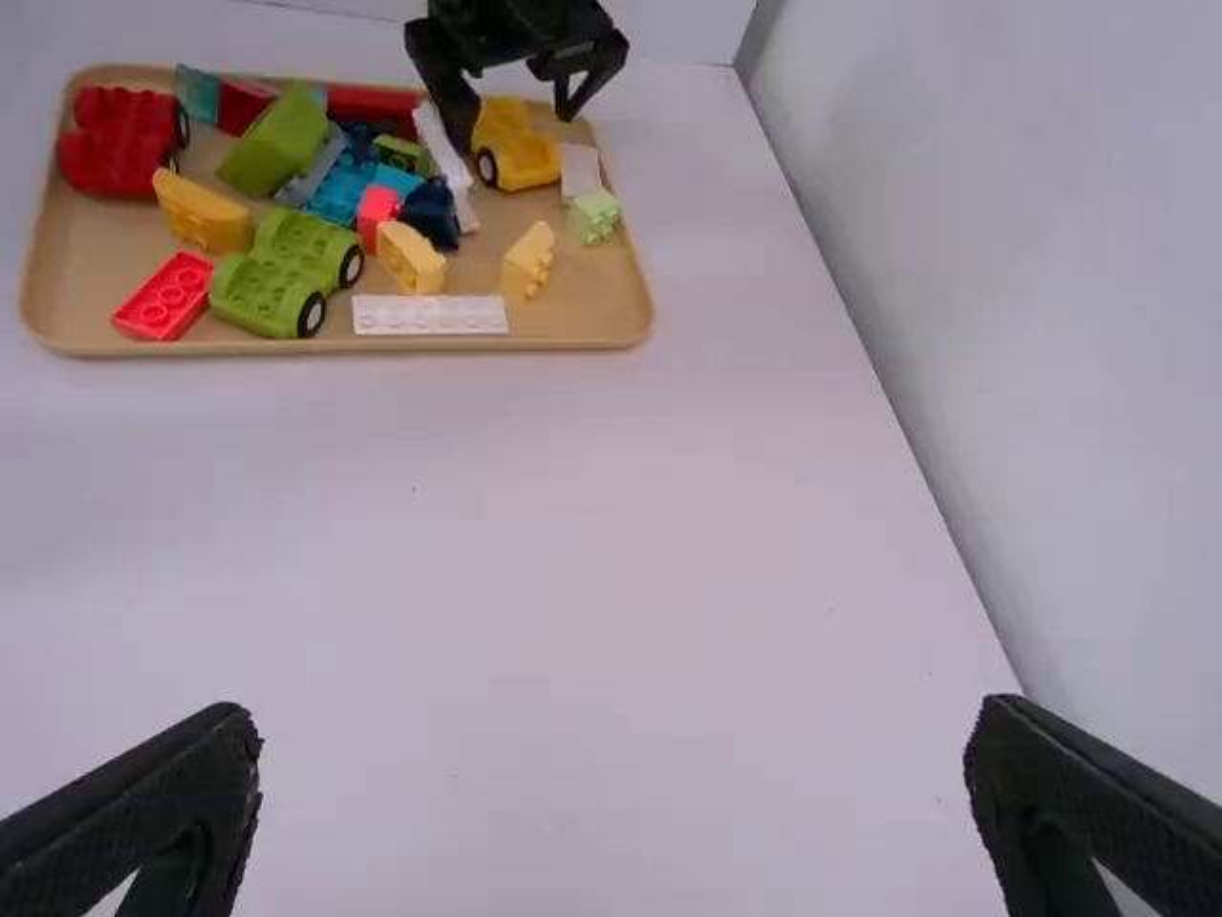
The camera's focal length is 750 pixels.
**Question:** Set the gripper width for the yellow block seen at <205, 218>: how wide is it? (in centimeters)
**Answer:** 3.4

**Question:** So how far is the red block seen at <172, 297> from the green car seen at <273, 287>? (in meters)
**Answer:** 0.058

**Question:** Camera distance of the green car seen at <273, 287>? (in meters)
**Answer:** 0.437

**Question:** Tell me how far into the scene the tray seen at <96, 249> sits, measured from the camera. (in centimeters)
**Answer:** 45.1

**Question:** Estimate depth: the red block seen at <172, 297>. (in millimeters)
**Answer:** 432

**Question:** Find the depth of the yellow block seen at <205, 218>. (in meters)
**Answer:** 0.448

